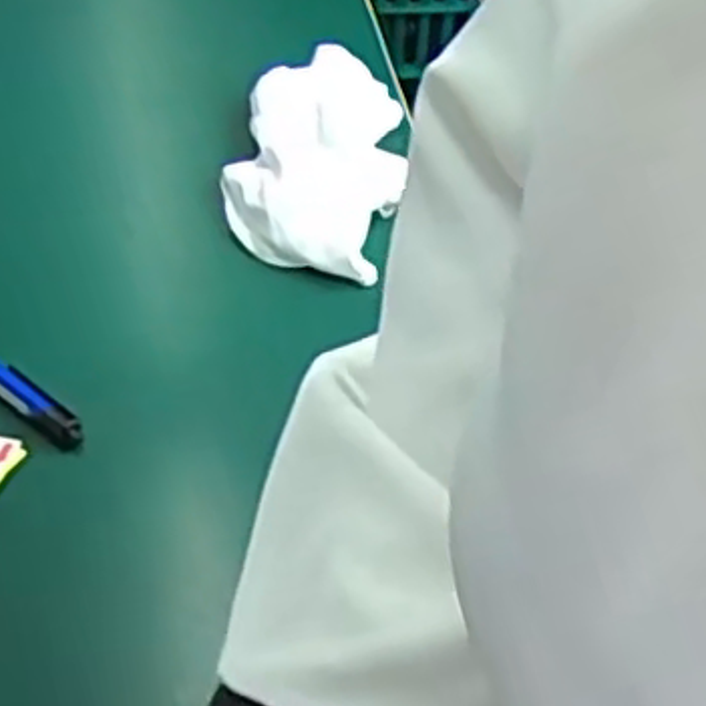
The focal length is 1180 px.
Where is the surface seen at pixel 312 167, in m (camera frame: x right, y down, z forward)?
(-0.017, -0.083, 0.529)

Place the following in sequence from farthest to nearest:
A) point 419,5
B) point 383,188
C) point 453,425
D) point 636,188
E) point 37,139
point 419,5 → point 37,139 → point 383,188 → point 453,425 → point 636,188

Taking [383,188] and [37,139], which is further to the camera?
[37,139]

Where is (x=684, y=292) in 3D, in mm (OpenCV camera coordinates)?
(37, -7, 130)

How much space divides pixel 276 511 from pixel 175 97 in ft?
1.269

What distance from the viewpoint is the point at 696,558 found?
0.126 metres

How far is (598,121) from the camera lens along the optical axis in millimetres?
139

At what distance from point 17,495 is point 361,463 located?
0.208m

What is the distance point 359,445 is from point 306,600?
38mm

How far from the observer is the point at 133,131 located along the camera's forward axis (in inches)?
24.30

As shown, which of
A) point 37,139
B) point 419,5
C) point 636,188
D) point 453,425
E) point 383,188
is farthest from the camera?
point 419,5

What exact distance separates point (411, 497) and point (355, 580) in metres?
0.022

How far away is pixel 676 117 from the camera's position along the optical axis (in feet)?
0.441

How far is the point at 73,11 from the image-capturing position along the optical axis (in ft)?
2.103

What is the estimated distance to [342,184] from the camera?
53.0 cm

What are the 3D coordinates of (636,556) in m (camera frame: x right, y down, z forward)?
(0.032, 0.023, 0.132)

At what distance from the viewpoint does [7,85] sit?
616 millimetres

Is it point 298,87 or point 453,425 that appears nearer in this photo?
point 453,425

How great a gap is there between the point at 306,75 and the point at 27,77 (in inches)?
6.05

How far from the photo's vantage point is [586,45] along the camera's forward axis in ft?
0.461

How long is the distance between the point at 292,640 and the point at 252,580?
0.021m

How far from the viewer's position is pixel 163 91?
0.624 m
